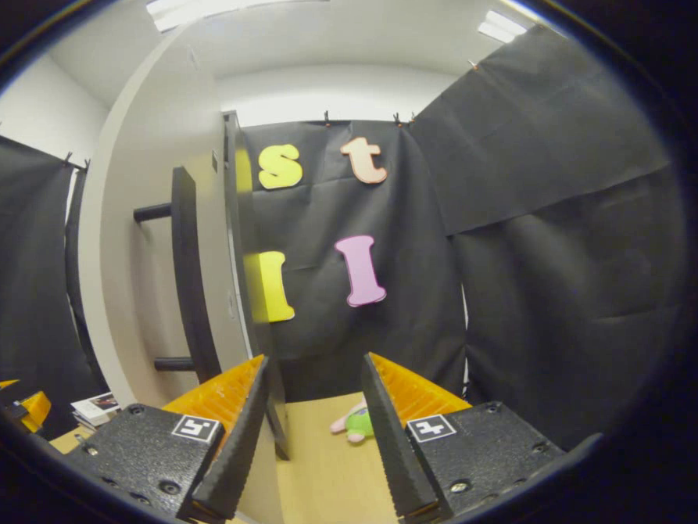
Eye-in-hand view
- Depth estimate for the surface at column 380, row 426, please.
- about 87 millimeters
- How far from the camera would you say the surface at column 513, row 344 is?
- about 823 millimeters
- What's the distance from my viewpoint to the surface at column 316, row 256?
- about 1044 millimeters
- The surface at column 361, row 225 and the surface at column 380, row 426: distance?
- about 1034 millimeters
